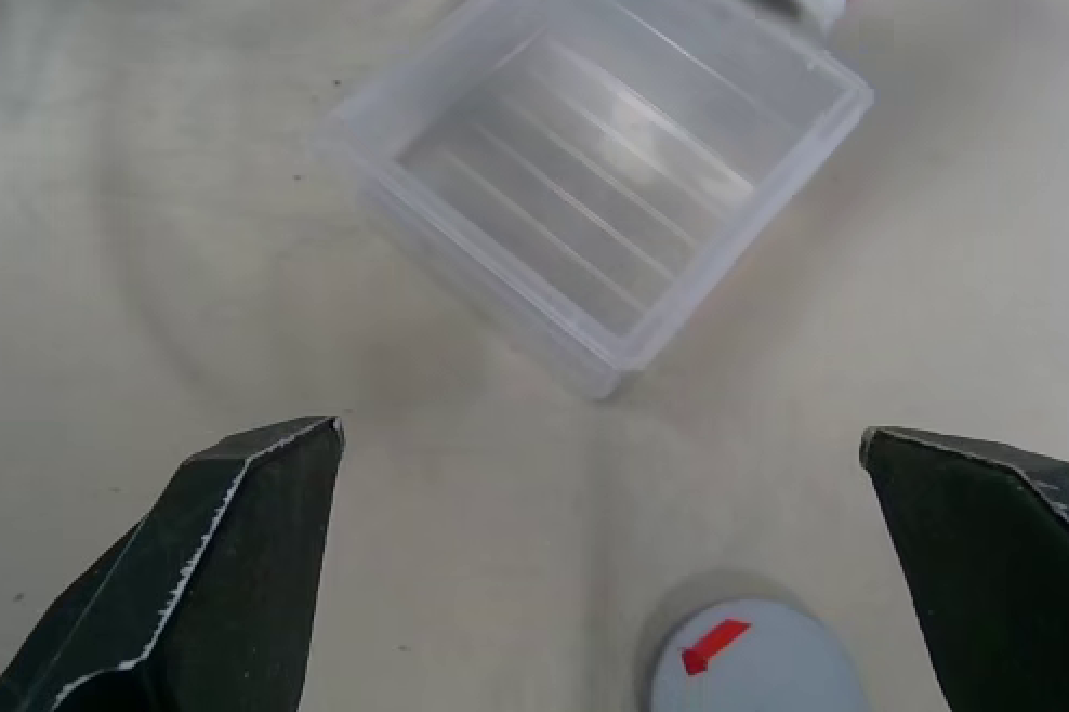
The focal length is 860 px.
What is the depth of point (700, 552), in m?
0.204
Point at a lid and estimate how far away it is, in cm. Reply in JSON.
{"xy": [758, 706], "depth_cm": 18.9}
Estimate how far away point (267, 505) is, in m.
0.078
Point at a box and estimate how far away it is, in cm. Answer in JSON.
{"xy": [591, 174], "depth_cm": 24.0}
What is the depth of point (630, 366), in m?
0.211
